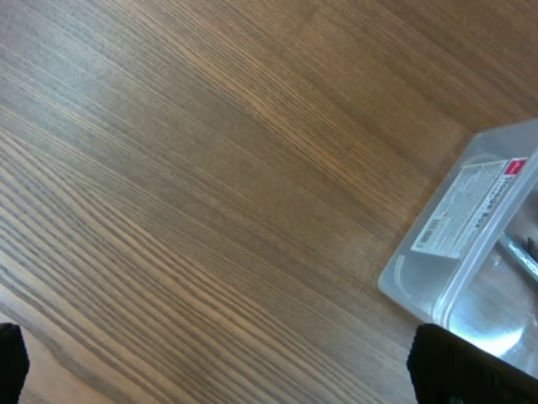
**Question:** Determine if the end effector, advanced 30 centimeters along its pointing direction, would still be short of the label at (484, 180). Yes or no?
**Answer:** no

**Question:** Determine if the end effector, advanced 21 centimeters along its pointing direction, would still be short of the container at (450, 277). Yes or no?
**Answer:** no

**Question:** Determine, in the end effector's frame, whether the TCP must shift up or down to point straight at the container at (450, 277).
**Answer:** Move down.

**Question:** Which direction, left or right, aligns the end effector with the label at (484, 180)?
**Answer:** Confirmed: right.

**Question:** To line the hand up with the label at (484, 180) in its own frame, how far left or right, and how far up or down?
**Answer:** You'd move 18.4 centimeters right and 3.9 centimeters down.

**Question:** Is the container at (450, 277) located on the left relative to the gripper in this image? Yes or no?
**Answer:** no

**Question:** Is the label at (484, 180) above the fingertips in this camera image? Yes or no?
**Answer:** Yes.

